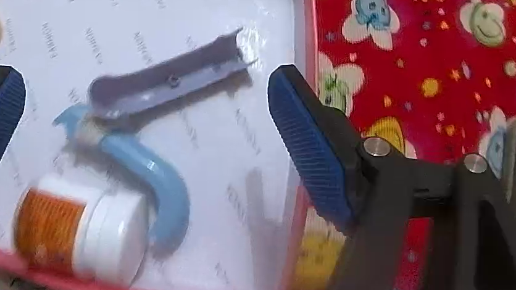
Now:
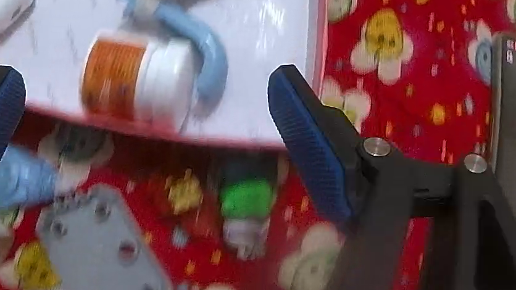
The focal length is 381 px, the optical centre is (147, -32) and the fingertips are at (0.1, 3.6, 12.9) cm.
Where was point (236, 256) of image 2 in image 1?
out of view
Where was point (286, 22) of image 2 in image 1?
[264, 138]
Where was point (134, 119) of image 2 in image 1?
[75, 278]
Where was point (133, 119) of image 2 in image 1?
[75, 278]
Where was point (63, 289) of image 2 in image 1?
out of view
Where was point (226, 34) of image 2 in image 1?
[190, 160]
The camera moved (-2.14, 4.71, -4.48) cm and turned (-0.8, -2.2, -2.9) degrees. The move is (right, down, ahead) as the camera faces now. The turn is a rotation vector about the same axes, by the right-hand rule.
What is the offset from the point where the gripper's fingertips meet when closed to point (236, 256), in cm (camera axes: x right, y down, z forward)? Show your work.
Same point in image 1: out of view, so can't triangulate
Estimated depth ≈ 12.9 cm
Right of the camera ≈ 3.9 cm
Down from the camera ≈ 12.7 cm
From the fingertips = (right, down, depth) - fingertips = (3.9, 12.7, 12.9) - (0.1, 3.6, 12.9) = (3.8, 9.1, 0.0) cm
Is that point where the fingertips would close? no
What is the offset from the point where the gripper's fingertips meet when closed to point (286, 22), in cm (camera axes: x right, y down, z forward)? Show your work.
Same point in image 1: (264, 138)
Lens distortion: too large to triangulate
Estimated depth ≈ 19.2 cm
Right of the camera ≈ 7.4 cm
Down from the camera ≈ 2.9 cm
From the fingertips = (right, down, depth) - fingertips = (7.4, 2.9, 19.2) - (0.1, 3.6, 12.9) = (7.3, -0.7, 6.3) cm
Is that point where the fingertips would close? no
